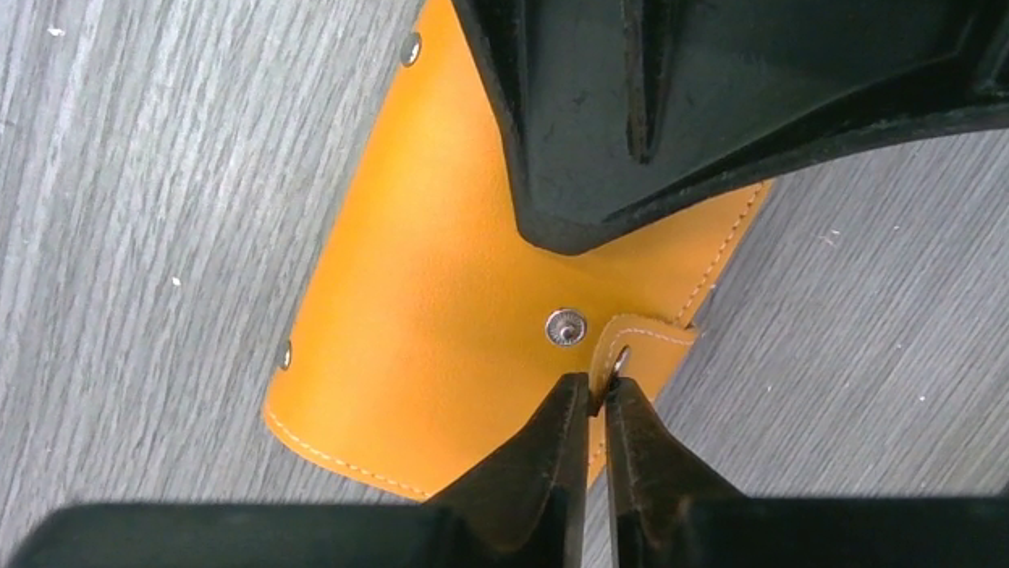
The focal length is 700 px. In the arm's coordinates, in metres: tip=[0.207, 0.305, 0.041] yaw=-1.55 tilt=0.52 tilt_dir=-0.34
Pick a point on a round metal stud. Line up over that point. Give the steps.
Round metal stud: at (566, 327)
Spot straight below the gripper: (571, 332)
Offset right in the picture ≈ -0.005 m
Offset up in the picture ≈ 0.013 m
Picture right, in the arm's axes = (cos(yaw), sin(yaw)) = (cos(-1.55), sin(-1.55)) = (0.021, -1.000)
Picture up, in the arm's axes = (-sin(yaw), cos(yaw)) = (1.000, 0.021)
Move = offset right · picture right + offset up · picture up = -0.005 · (0.021, -1.000) + 0.013 · (1.000, 0.021) = (0.013, 0.005) m
Target = tip + move = (0.207, 0.305) + (0.013, 0.005) = (0.220, 0.310) m
Distance to move = √(0.013² + 0.005²) = 0.014 m
Lined up before moving (within 0.02 m)? 0.014 < 0.02, so yes
